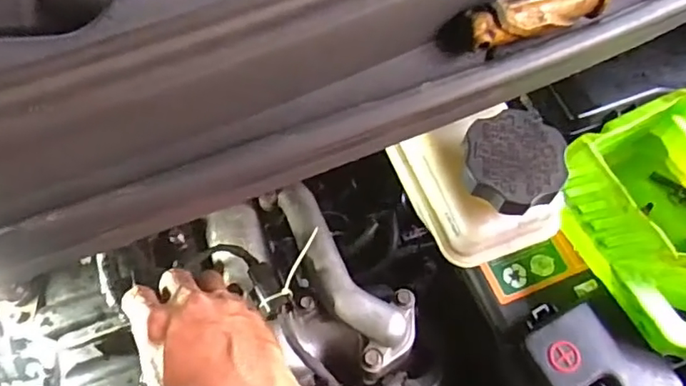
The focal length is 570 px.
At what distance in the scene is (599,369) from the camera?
1.381ft

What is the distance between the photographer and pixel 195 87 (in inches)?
10.63

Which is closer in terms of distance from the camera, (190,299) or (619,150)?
(190,299)

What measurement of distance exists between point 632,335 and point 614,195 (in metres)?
0.110

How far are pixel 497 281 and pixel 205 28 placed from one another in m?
0.332

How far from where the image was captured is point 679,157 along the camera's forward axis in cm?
52.8

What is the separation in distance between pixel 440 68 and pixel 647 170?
0.316 meters

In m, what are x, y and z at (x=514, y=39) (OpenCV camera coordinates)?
(0.094, -0.085, 0.310)

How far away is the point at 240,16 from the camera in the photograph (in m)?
0.262

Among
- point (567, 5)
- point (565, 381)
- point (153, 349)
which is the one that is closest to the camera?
point (567, 5)

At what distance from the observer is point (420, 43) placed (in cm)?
31.2

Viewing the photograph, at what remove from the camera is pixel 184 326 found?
346 millimetres

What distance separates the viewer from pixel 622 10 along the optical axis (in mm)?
326

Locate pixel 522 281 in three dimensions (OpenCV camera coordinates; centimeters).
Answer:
(15.3, 7.5, 48.5)

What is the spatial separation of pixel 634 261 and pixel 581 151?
0.091 m

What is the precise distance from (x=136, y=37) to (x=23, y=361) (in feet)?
1.141

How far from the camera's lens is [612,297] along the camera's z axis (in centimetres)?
44.5

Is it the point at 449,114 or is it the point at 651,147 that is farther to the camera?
the point at 651,147

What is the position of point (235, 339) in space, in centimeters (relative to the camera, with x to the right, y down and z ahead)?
(-6.5, 8.8, 34.7)

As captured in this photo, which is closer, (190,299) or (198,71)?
(198,71)

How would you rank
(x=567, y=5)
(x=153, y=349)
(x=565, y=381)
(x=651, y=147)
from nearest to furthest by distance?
(x=567, y=5) < (x=153, y=349) < (x=565, y=381) < (x=651, y=147)

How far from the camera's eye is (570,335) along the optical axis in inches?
16.97
